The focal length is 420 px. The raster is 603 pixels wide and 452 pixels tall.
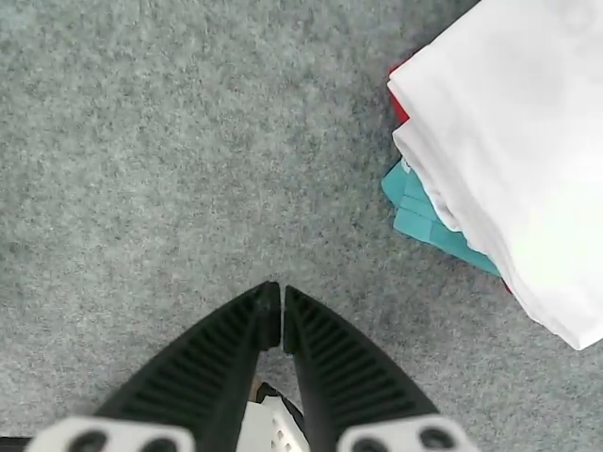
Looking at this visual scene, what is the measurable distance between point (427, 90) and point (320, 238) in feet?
0.327

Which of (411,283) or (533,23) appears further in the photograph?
(411,283)

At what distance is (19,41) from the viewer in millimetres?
205

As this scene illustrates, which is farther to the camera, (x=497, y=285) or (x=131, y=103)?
(x=497, y=285)

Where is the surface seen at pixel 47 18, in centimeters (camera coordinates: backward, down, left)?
(-20.2, -9.9, 12.6)

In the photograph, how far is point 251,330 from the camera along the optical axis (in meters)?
0.110

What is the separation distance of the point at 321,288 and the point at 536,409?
167 mm

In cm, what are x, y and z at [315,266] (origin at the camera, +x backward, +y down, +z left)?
(-24.3, 2.3, -0.2)

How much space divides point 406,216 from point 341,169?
0.046 meters

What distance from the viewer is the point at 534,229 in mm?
174

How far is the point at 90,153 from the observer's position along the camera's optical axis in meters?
0.222

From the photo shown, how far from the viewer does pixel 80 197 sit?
0.752ft

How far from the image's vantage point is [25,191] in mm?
228

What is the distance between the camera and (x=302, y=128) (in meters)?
0.220

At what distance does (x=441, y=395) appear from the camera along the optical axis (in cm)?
27.1

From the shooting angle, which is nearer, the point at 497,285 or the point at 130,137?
the point at 130,137

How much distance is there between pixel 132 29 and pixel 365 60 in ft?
0.371
